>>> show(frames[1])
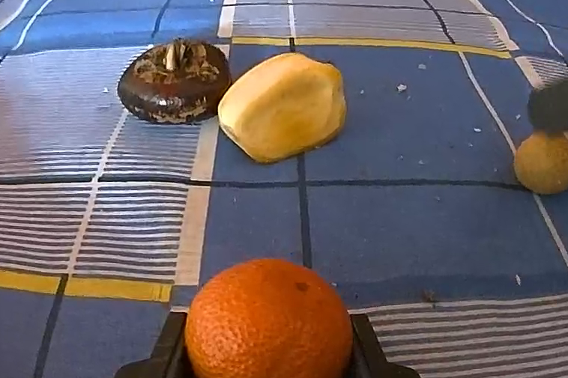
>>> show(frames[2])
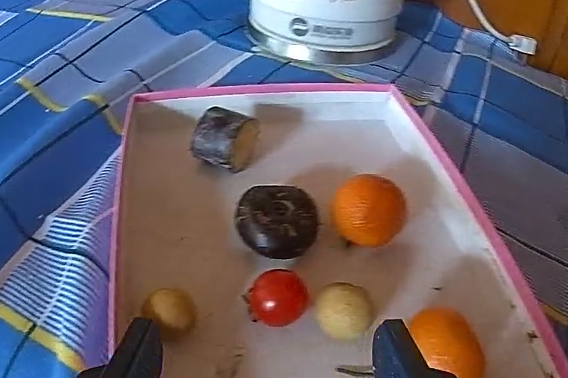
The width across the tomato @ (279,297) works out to 27 mm.
